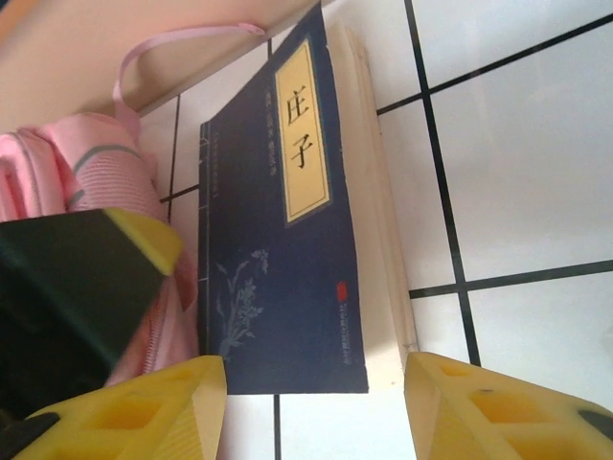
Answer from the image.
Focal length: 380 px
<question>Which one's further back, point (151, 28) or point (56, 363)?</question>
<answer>Point (151, 28)</answer>
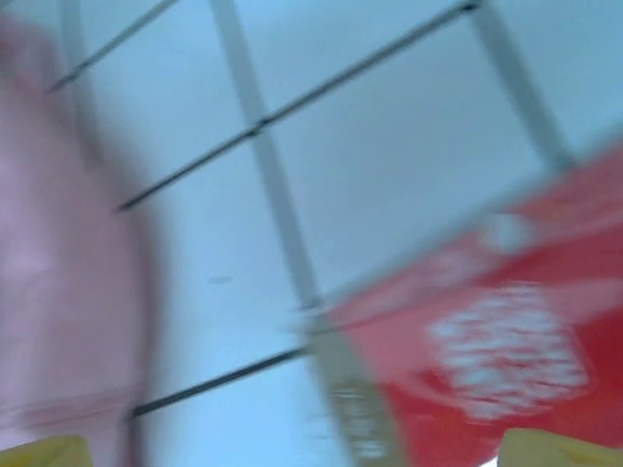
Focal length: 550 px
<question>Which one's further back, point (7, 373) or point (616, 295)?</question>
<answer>Point (7, 373)</answer>
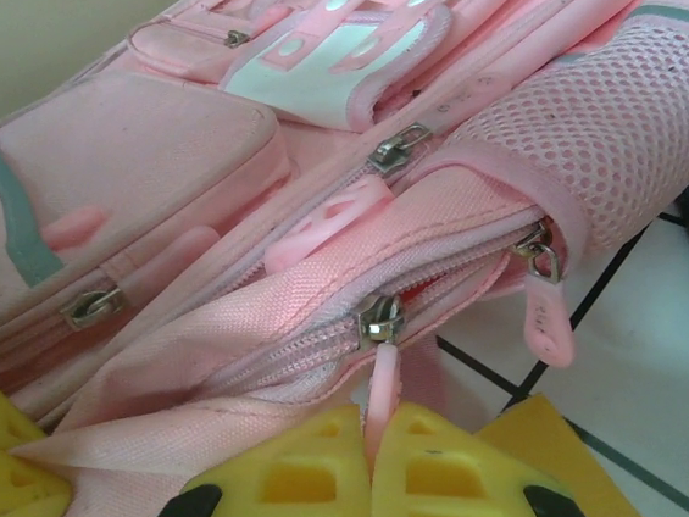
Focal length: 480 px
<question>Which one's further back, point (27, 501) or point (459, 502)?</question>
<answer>Point (27, 501)</answer>
